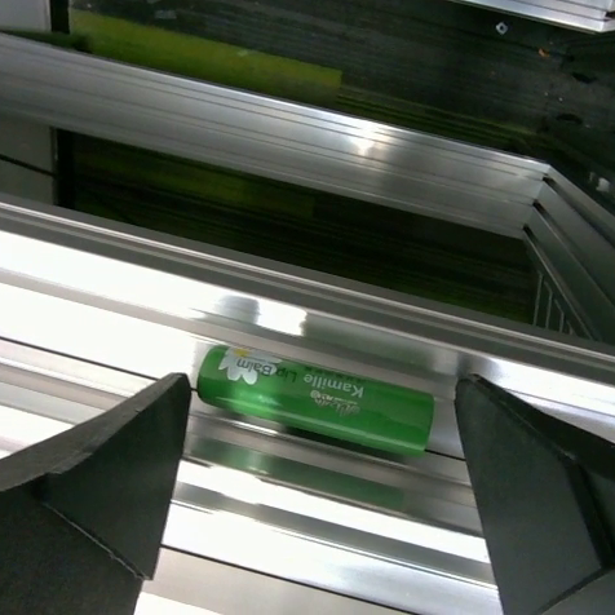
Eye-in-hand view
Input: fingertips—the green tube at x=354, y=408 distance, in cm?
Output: 1.3 centimetres
